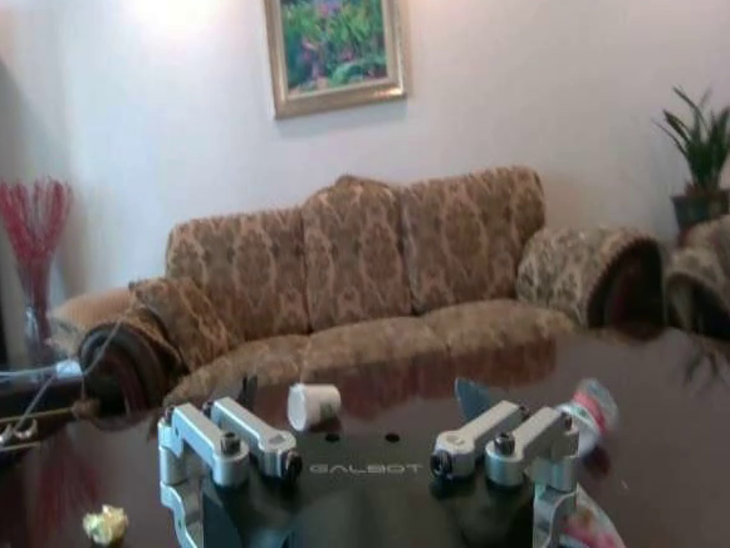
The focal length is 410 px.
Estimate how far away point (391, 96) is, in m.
2.363
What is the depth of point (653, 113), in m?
2.355
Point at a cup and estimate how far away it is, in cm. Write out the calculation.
Pixel: (312, 404)
Edge pixels: (287, 407), (339, 407)
Span in the image = 339 − 287 = 52 px
Real span ≈ 10.9 cm
Depth = focal length × real span ÷ span in the image = 410 × 10.9 ÷ 52 = 85.9 cm
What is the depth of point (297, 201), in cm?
239.1
